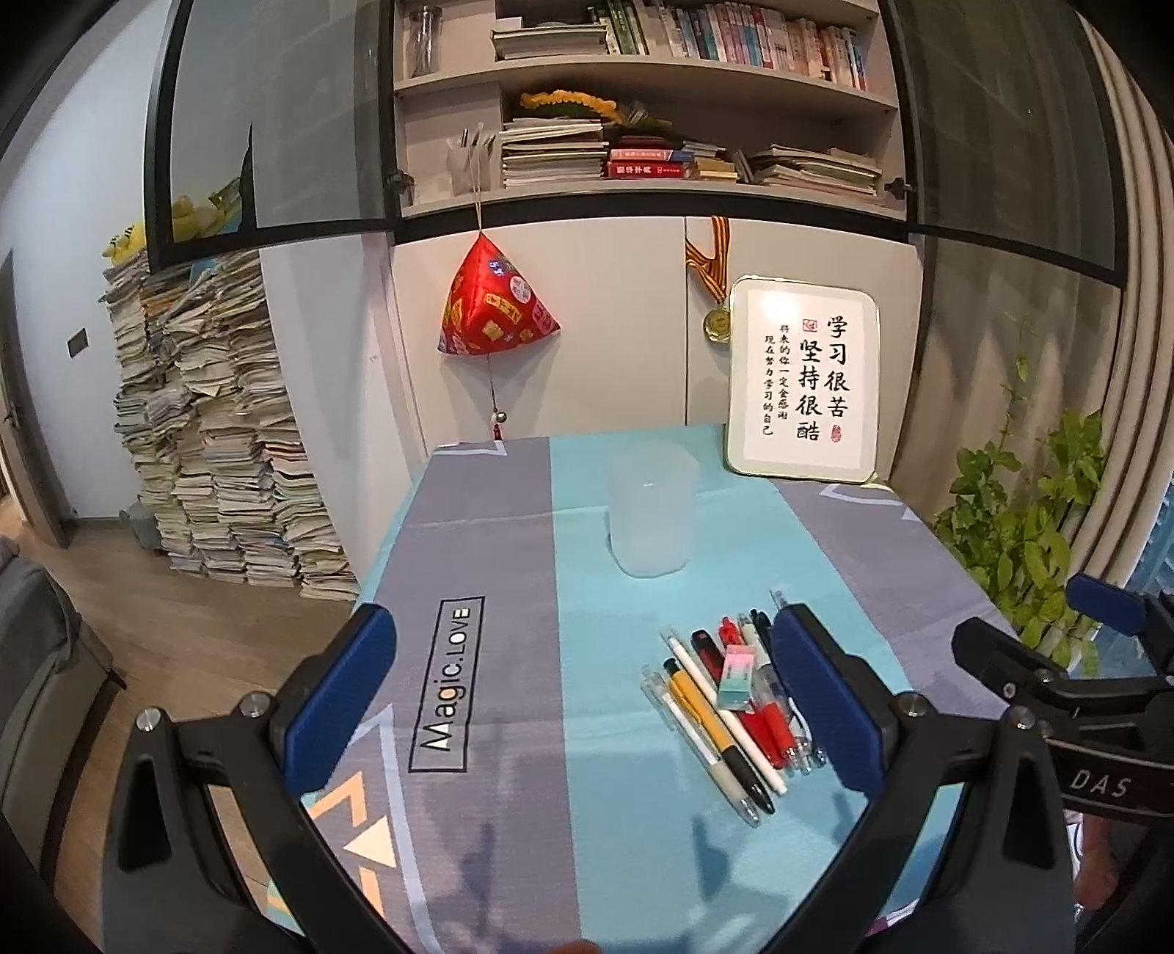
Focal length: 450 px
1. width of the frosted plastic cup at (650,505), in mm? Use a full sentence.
The true width of the frosted plastic cup at (650,505) is 73 mm.
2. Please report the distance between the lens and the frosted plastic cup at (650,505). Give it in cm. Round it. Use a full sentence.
The range from the camera to the frosted plastic cup at (650,505) is 34 cm.
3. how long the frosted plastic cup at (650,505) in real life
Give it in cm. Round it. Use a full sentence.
The longest side of the frosted plastic cup at (650,505) is approximately 12 cm.
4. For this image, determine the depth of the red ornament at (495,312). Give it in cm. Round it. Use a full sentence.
In camera coordinates, the red ornament at (495,312) has a depth of 61 cm.
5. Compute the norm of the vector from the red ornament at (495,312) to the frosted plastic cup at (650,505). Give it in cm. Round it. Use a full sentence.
The distance of the red ornament at (495,312) from the frosted plastic cup at (650,505) is about 42 cm.
